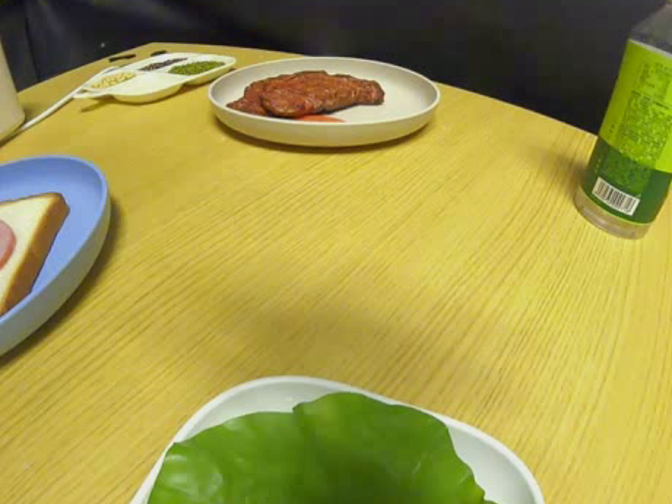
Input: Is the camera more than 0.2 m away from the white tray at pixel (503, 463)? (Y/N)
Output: N.
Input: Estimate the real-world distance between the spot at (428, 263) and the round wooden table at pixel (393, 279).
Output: approx 0.025 m
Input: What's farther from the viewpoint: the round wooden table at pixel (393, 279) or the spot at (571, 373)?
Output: I'd go with the round wooden table at pixel (393, 279).
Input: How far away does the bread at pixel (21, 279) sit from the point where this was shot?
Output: Roughly 0.219 m from the viewpoint.
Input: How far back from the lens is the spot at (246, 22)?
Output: The depth is 0.658 m.
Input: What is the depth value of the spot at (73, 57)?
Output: Roughly 0.898 m from the viewpoint.
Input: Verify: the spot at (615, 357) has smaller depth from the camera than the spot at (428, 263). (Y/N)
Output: Y.
